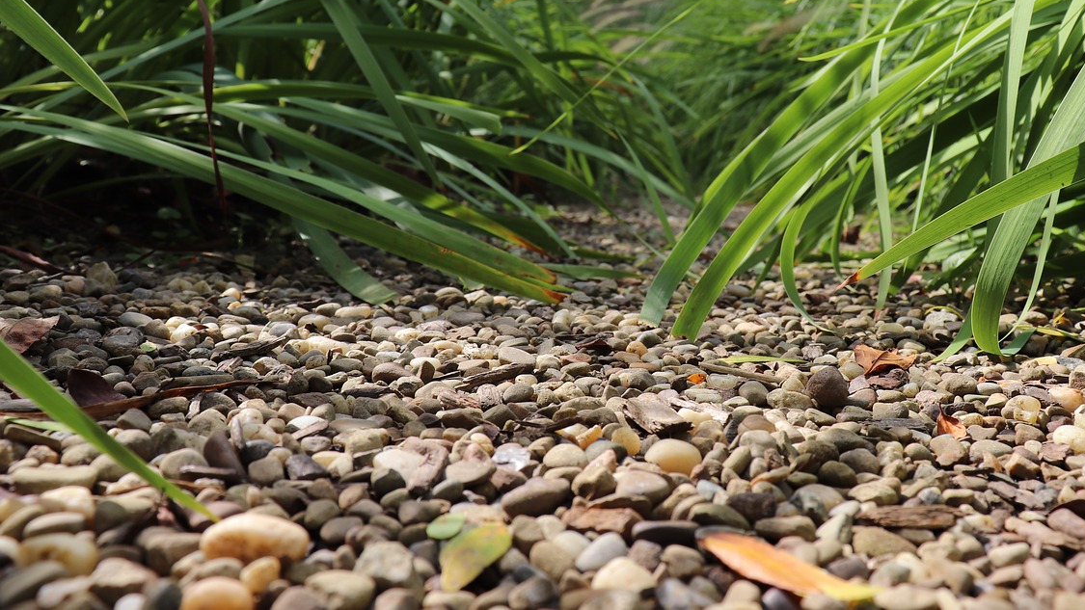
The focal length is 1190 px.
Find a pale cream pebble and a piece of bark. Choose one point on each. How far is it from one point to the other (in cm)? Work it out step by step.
Pale cream pebble: at (256, 539), depth ≈ 25.6 cm
Piece of bark: at (912, 517), depth ≈ 28.6 cm
Gap across the image ≈ 14.9 cm
Depth gap = 28.6 - 25.6 = 3.0 cm
Straight-line distance = √(gap across the image² + depth gap²) = √(14.9² + 3.0²) = 15.2 cm
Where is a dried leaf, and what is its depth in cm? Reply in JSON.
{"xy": [780, 569], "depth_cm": 25.8}
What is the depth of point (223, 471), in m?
0.289
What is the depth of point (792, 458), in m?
0.313
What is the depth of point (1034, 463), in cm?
31.8
